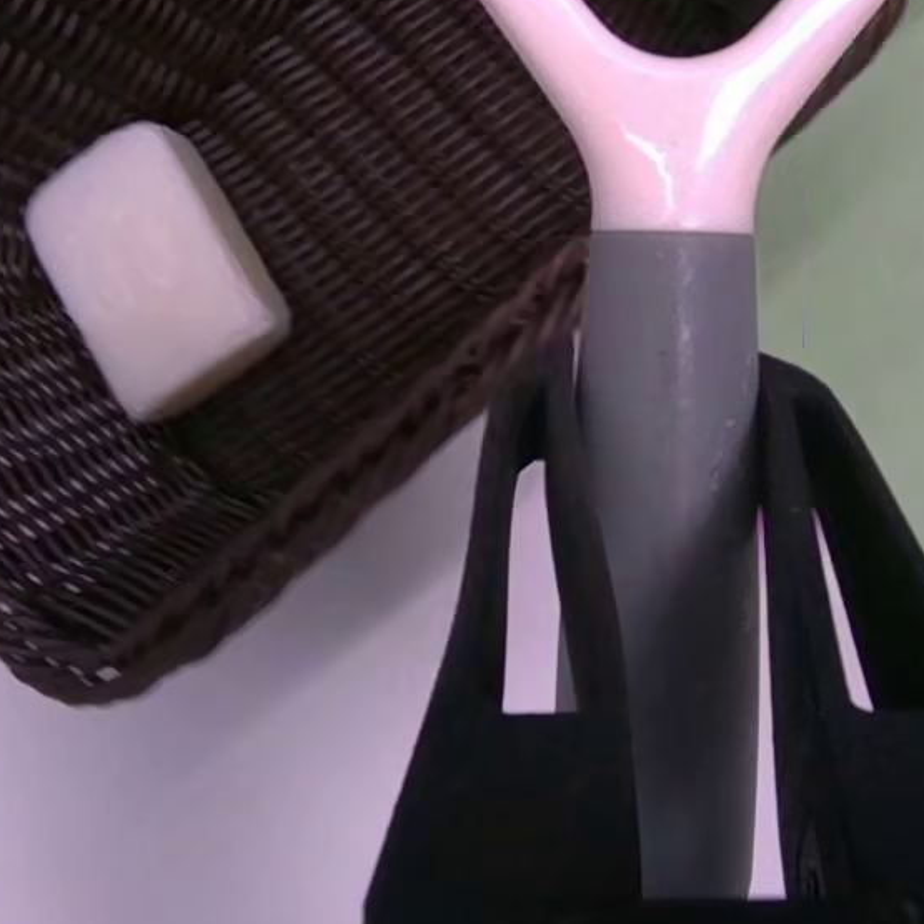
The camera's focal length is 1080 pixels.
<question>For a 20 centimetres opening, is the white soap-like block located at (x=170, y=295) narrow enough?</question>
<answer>yep</answer>
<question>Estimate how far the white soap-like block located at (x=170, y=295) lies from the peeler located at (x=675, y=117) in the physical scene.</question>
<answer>Straight line: 26 centimetres.</answer>
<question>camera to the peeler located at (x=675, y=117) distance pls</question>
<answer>Around 12 centimetres.</answer>
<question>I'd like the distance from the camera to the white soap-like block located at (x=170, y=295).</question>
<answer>That's 34 centimetres.</answer>
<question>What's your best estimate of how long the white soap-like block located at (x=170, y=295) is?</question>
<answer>Looks like 9 centimetres.</answer>
